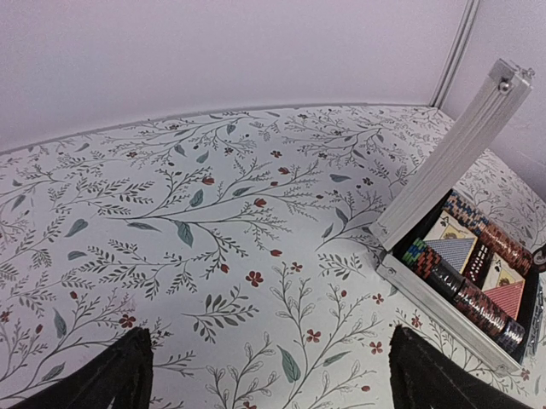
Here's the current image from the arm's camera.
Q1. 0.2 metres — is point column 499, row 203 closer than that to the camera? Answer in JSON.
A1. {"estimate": false}

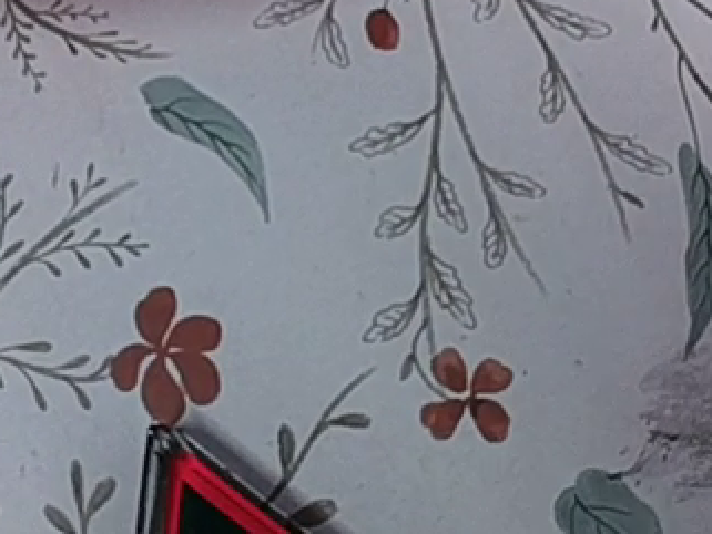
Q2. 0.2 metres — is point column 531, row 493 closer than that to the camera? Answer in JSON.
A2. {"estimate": true}

